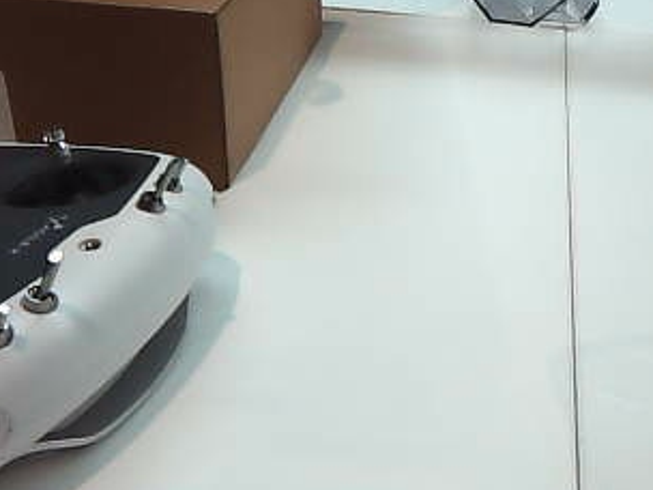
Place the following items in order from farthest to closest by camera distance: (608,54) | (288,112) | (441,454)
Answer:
(608,54), (288,112), (441,454)

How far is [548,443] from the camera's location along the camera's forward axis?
0.334m

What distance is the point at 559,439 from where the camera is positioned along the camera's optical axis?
1.099ft

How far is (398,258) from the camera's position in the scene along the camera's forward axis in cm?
43.6

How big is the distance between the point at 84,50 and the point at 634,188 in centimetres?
28.0

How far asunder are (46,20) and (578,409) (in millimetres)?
296

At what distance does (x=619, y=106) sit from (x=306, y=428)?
0.341 metres

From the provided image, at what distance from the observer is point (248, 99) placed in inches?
19.91

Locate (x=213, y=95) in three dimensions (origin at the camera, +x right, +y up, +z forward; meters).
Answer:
(-0.053, 0.070, 0.465)

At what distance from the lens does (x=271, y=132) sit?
0.551 metres

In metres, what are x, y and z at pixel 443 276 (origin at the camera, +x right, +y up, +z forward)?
(0.051, -0.014, 0.423)

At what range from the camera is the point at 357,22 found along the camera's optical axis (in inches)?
28.17

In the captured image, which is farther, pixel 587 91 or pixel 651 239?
pixel 587 91

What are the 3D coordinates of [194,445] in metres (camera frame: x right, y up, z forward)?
(-0.044, -0.068, 0.336)

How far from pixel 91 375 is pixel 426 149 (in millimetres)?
272

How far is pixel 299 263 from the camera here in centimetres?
43.4

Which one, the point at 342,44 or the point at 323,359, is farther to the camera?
the point at 342,44

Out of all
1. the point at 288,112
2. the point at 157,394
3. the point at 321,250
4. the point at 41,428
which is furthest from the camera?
the point at 288,112

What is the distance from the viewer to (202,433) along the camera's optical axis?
342 mm

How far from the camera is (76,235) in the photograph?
0.337 m

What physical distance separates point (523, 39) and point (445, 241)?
0.294 meters

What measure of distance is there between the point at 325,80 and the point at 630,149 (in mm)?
196
